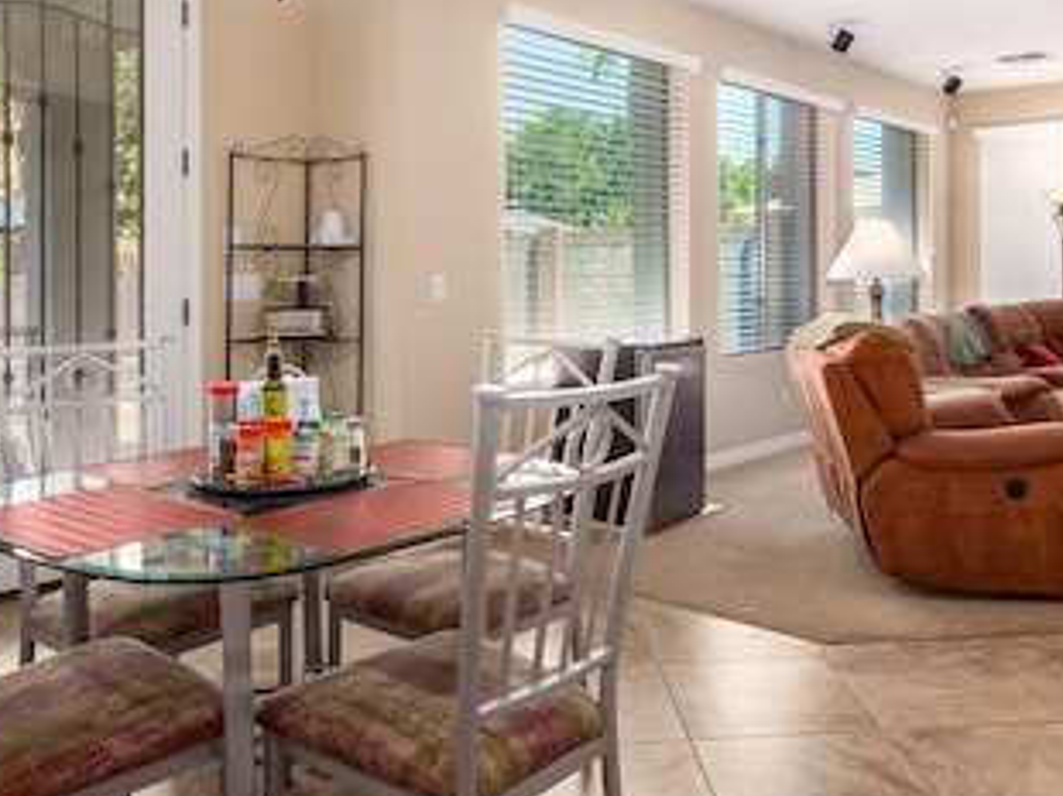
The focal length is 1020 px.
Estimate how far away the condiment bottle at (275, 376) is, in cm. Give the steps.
Edge pixels: (272, 333), (276, 420)
Actual size: about 18.3 cm
Size in the image = sqrt((276 - 272)^2 + (420 - 333)^2) = 87 px
Distance from the camera = focal length * actual size / size in the image = 1020 * 18.3 / 87 = 214.6 cm
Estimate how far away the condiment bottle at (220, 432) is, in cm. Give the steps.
Edge pixels: (222, 381), (222, 483)
Actual size: about 21.5 cm
Size in the image = 483 - 381 = 102 px
Distance from the camera = focal length * actual size / size in the image = 1020 * 21.5 / 102 = 215.0 cm
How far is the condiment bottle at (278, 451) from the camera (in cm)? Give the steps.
Edge pixels: (278, 418), (278, 485)
Actual size: about 13.7 cm
Size in the image = 485 - 418 = 67 px
Distance from the camera = focal length * actual size / size in the image = 1020 * 13.7 / 67 = 208.6 cm
